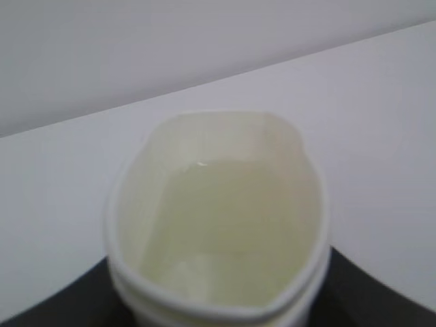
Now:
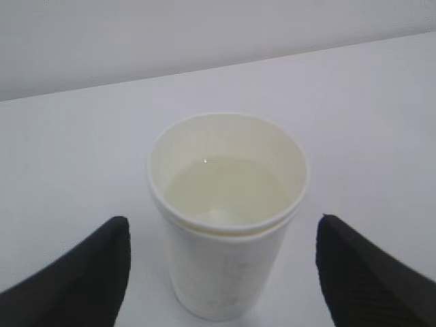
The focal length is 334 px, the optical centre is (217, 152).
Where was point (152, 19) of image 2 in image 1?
[112, 42]
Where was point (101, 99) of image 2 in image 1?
[59, 141]
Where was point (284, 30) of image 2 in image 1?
[260, 41]
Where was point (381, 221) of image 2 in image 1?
[424, 259]
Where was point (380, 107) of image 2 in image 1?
[380, 114]
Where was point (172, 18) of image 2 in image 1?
[136, 39]
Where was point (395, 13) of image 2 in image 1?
[372, 14]
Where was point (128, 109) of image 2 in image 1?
[93, 149]
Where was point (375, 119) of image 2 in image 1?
[379, 128]
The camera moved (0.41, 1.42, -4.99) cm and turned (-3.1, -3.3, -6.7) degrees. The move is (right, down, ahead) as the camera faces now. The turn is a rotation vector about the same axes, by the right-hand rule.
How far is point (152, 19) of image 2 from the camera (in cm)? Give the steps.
Same point in image 1: (112, 42)
Lens distortion: small
Without the rotation = (112, 42) rotated by (3.1, 3.3, 6.7) degrees = (145, 13)
Parallax in x = 145 − 152 = -7 px, too small to triangulate
Depth ≈ 36.1 cm
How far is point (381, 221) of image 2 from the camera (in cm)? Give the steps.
Same point in image 1: (424, 259)
Lens distortion: small
Without the rotation = (424, 259) rotated by (3.1, 3.3, 6.7) degrees = (434, 268)
Parallax in x = 434 − 381 = 53 px
Pixels from centre = 434 − 217 = 217 px
Depth = (focal length × move right − pixels from centre × move ahead) ÷ parallax = (334 × 0.41 − 217 × (-4.99)) ÷ 53 = (136.94 − (-1082.83)) ÷ 53 = 1219.77 ÷ 53 = 23.0 cm
